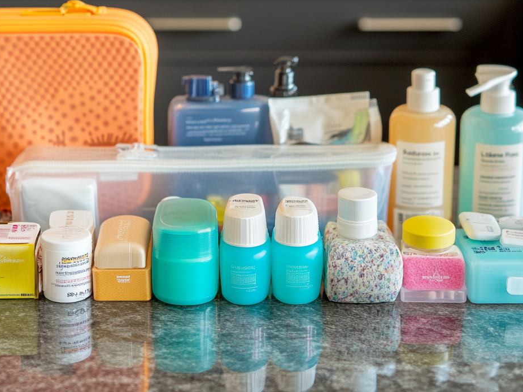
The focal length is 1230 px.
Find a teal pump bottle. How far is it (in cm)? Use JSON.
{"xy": [496, 148], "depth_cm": 88.0}
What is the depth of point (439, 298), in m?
0.821
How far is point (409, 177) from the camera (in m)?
0.888
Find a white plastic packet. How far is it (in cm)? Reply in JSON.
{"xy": [325, 118], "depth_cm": 92.0}
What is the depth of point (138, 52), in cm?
91.1
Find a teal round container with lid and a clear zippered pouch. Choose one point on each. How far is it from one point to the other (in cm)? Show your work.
Teal round container with lid: at (184, 251), depth ≈ 80.2 cm
Clear zippered pouch: at (190, 175), depth ≈ 87.2 cm
Offset across the image ≈ 4.8 cm
Depth offset = 87.2 − 80.2 = 7.0 cm
Total distance = √(offset across the image² + depth offset²) = √(4.8² + 7.0²) = 8.5 cm
